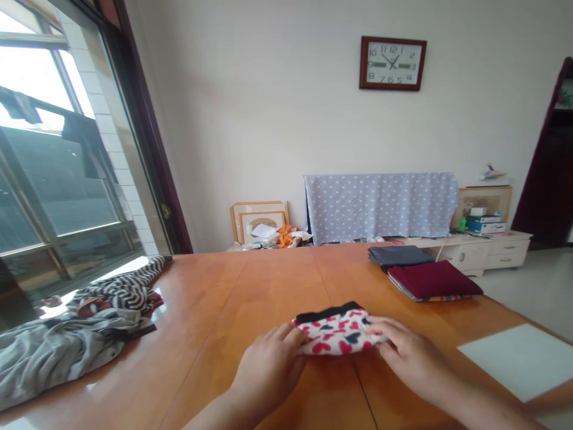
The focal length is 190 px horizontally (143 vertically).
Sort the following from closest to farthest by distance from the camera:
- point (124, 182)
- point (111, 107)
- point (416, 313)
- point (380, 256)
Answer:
1. point (416, 313)
2. point (380, 256)
3. point (111, 107)
4. point (124, 182)

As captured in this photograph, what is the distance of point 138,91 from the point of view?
4.198 ft

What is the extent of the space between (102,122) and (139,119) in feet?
0.79

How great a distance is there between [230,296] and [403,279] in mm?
538

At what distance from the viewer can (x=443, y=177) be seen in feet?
4.83

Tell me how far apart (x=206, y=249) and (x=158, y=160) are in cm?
106.0

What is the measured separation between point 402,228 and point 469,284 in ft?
4.04

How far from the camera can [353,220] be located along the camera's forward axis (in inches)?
60.33

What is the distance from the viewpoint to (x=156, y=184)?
4.601 feet

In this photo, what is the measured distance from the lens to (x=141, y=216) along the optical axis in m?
1.55

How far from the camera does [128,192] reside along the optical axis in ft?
4.99

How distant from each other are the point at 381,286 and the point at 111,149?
6.047ft

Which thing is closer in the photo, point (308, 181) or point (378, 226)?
point (308, 181)

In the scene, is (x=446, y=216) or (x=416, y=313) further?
(x=446, y=216)

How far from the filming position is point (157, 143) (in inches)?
54.23

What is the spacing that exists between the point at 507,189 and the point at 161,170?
126.55 inches

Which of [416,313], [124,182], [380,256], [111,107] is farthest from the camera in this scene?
[124,182]

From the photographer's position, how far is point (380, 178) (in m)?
1.45

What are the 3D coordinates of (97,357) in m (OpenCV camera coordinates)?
(-0.379, 0.387, 0.434)

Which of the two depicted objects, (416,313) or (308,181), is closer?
(416,313)

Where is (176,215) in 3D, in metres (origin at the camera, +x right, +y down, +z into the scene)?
(-0.802, 0.010, 1.551)

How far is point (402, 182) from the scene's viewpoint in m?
1.47

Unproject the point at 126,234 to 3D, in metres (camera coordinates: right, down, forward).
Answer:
(-2.555, 0.433, 3.492)
